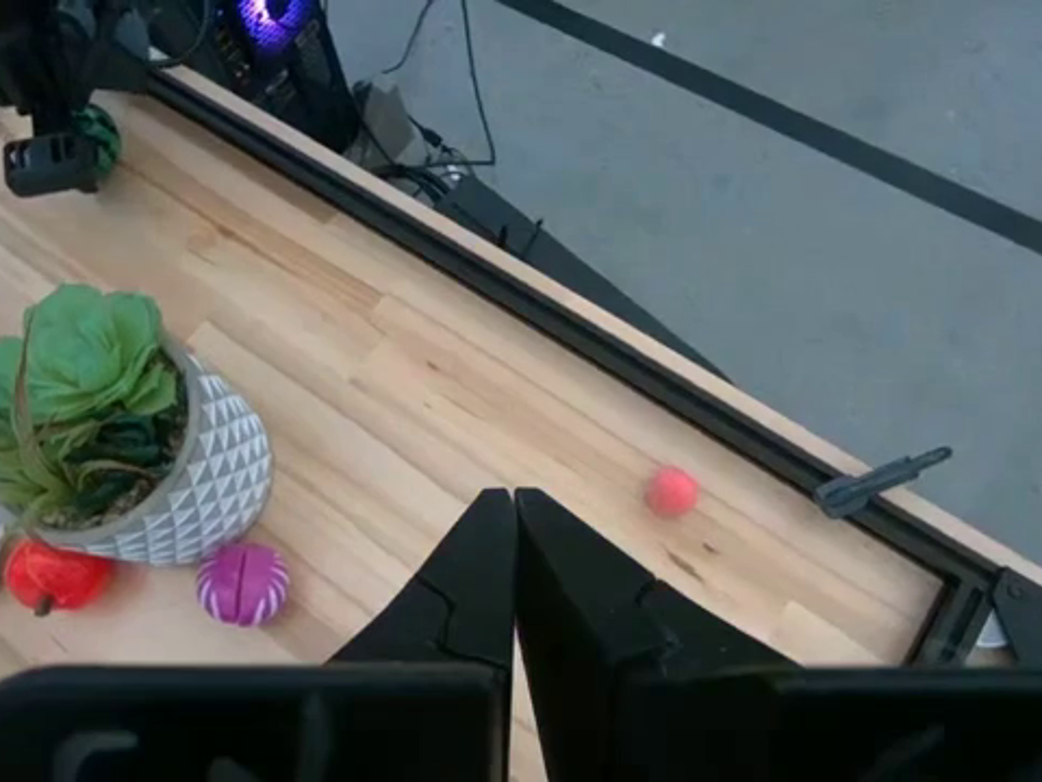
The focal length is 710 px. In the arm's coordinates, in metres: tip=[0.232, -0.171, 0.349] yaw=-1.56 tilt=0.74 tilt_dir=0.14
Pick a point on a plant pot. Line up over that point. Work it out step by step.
Plant pot: at (205, 502)
Going straight down, the gripper lands at: (537, 640)
Offset right in the picture ≈ -0.185 m
Offset up in the picture ≈ 0.071 m
Picture right, in the arm's axes = (cos(yaw), sin(yaw)) = (cos(-1.56), sin(-1.56)) = (0.011, -1.000)
Picture up, in the arm's axes = (-sin(yaw), cos(yaw)) = (1.000, 0.011)
Move = offset right × picture right + offset up × picture up = -0.185 × (0.011, -1.000) + 0.071 × (1.000, 0.011) = (0.069, 0.186) m
New position = tip + move = (0.232, -0.171) + (0.069, 0.186) = (0.301, 0.015) m
Length of the move = √(0.069² + 0.186²) = 0.198 m
Lined up before moving (within 0.02 m)? 0.198 ≥ 0.02, so no
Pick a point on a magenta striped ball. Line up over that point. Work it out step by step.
Magenta striped ball: at (244, 574)
Going straight down, the gripper lands at: (537, 640)
Offset right in the picture ≈ -0.176 m
Offset up in the picture ≈ 0.037 m
Picture right, in the arm's axes = (cos(yaw), sin(yaw)) = (cos(-1.56), sin(-1.56)) = (0.011, -1.000)
Picture up, in the arm's axes = (-sin(yaw), cos(yaw)) = (1.000, 0.011)
Move = offset right × picture right + offset up × picture up = -0.176 × (0.011, -1.000) + 0.037 × (1.000, 0.011) = (0.035, 0.176) m
New position = tip + move = (0.232, -0.171) + (0.035, 0.176) = (0.267, 0.005) m
Length of the move = √(0.035² + 0.176²) = 0.179 m
Lined up before moving (within 0.02 m)? 0.179 ≥ 0.02, so no
